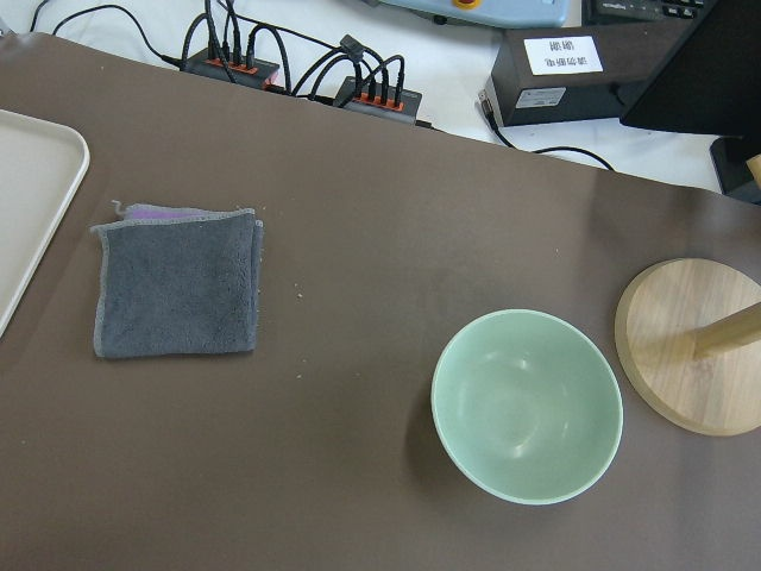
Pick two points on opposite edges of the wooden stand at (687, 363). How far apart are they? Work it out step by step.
Physical span ≈ 14.3 cm
Edge pixels: (687, 259), (687, 428)
Span in pixels = 428 − 259 = 169 px
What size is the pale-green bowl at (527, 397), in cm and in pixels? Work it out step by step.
Physical span ≈ 13.2 cm
Edge pixels: (527, 311), (527, 503)
Span in pixels = 503 − 311 = 192 px
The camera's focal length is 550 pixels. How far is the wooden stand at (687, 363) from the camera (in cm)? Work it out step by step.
Depth = focal length × physical span ÷ span in pixels = 550 × 14.3 ÷ 169 = 46.5 cm
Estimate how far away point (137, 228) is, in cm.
45.6
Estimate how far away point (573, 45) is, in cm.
61.1
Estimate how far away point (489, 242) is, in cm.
48.5
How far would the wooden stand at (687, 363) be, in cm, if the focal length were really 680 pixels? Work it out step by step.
Depth = focal length × physical span ÷ span in pixels = 680 × 14.3 ÷ 169 = 57.5 cm
